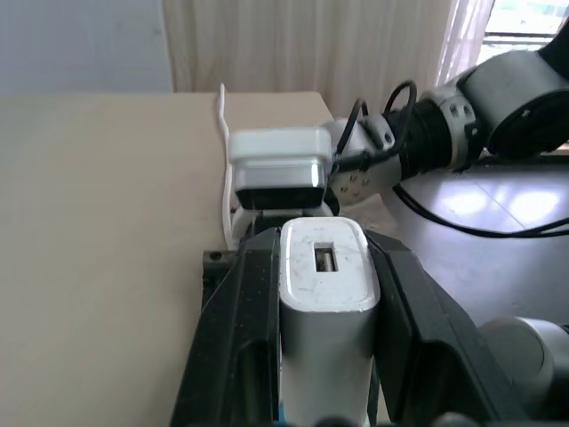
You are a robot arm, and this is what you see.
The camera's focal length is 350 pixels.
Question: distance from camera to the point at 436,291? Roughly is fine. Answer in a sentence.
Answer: From the viewpoint of this photo, the point at 436,291 is 7 centimetres away.

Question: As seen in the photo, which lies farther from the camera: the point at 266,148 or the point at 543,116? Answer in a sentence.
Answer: Of the point at 266,148 and the point at 543,116, the more remote from the camera is the point at 543,116.

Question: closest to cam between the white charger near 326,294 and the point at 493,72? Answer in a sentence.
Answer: Out of the white charger near 326,294 and the point at 493,72, closest to the camera is the white charger near 326,294.

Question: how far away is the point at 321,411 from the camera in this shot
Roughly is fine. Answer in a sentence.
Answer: Looking through the camera, the point at 321,411 is about 9 centimetres away.

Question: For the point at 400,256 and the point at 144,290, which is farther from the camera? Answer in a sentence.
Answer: Between the point at 400,256 and the point at 144,290, the more distant from the lens is the point at 144,290.

